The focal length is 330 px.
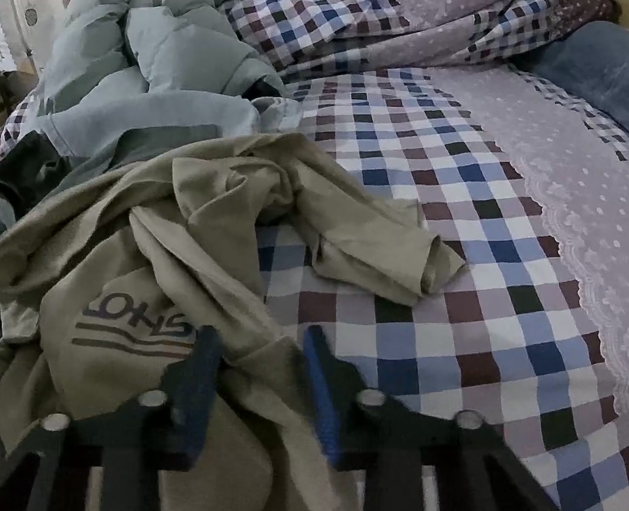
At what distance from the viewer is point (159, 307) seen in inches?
5.73

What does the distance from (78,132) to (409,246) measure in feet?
1.268

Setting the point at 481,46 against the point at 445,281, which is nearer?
the point at 445,281

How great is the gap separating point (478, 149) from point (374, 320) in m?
0.243

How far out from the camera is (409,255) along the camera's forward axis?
0.211 metres

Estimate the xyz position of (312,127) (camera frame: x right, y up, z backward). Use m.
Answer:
(0.001, 0.164, -0.406)

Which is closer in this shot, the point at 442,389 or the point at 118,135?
the point at 442,389

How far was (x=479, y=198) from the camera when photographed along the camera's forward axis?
27.5cm

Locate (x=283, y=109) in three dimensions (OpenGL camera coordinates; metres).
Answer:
(-0.032, 0.168, -0.355)

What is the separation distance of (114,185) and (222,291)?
108mm

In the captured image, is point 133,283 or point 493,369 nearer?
point 133,283

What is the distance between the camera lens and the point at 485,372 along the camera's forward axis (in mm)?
169

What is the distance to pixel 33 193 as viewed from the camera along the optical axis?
321 mm

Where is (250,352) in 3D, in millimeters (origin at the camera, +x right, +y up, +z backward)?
(-25, -39, -128)

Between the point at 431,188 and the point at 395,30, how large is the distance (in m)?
0.427

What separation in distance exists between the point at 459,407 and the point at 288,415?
99 mm

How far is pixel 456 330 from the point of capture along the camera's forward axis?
7.60 inches

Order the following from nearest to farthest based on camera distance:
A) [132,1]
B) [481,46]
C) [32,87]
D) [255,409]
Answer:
[255,409] < [132,1] < [481,46] < [32,87]

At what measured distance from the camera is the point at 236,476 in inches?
4.39

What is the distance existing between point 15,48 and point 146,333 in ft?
5.559

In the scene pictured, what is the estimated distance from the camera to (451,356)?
0.181m

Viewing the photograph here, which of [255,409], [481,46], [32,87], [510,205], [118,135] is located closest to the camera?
[255,409]

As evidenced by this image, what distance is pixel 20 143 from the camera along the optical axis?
30.0 centimetres
